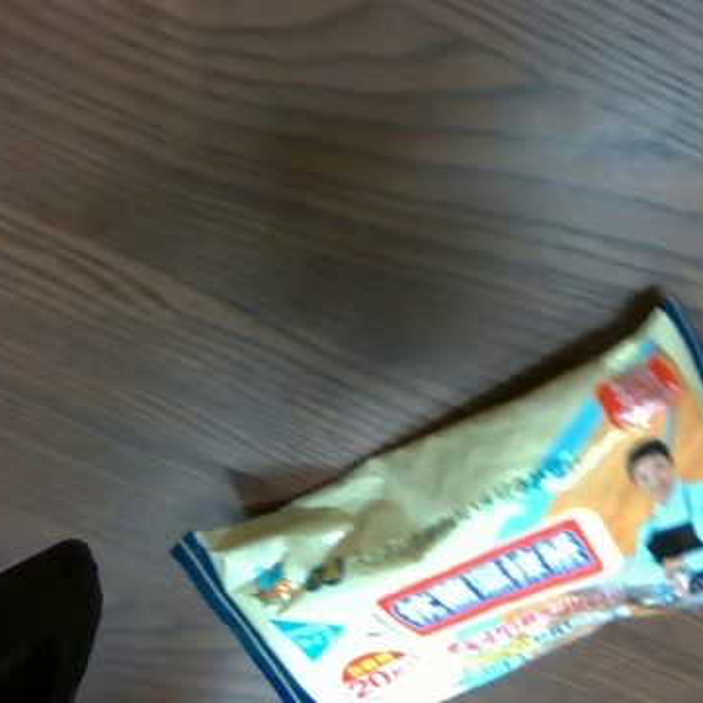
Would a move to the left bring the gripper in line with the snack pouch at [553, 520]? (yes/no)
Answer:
no
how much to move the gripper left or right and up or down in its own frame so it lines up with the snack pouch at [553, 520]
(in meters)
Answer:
right 0.054 m, down 0.095 m
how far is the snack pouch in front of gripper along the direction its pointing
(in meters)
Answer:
0.123 m
